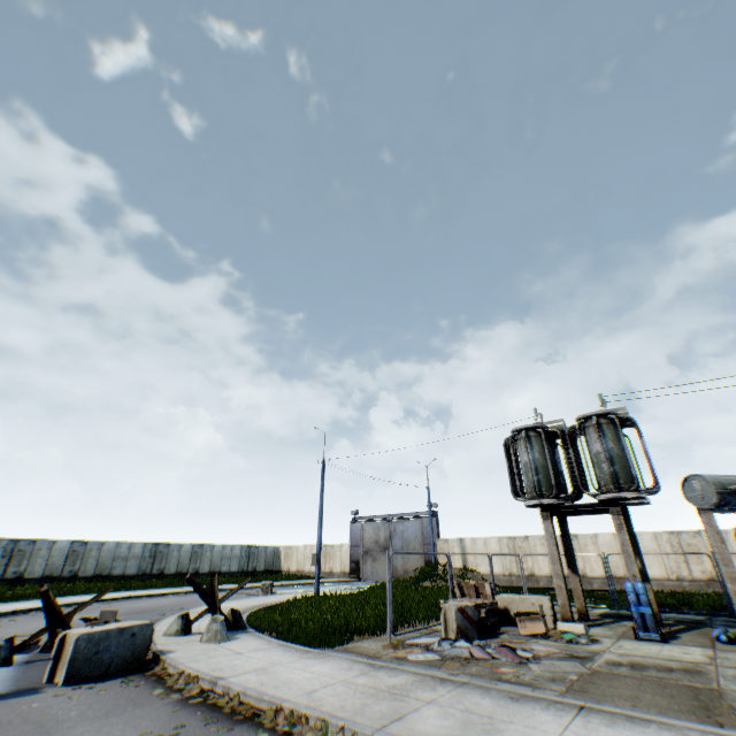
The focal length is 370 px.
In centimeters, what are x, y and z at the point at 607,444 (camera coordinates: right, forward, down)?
(817, 1254, 261)

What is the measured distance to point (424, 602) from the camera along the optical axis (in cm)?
1650

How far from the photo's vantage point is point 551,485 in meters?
13.3

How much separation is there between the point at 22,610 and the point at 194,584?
492 inches

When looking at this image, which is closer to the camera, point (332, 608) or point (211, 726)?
point (211, 726)

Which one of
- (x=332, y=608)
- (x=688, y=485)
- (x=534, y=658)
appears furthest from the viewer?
(x=332, y=608)

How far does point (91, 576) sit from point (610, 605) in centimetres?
3937

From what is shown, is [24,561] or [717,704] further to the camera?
[24,561]

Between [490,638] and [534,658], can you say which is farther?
[490,638]

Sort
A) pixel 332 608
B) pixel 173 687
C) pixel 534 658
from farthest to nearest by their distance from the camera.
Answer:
1. pixel 332 608
2. pixel 534 658
3. pixel 173 687

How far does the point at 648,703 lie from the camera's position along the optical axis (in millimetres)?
5758

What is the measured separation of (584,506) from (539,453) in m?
2.20

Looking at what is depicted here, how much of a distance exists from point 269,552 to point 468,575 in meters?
29.7

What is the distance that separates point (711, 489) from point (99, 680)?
14.2m

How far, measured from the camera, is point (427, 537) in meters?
35.8

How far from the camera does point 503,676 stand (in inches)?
277

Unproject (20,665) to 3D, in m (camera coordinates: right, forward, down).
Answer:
(-8.12, 8.59, 6.94)

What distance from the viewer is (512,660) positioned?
8133 mm

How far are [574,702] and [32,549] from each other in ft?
132

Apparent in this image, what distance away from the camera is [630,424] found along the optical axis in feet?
44.6

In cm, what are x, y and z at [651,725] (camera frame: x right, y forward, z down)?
(385, 500, 486)

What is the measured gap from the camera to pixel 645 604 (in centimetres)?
1034

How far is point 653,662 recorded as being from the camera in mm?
7941
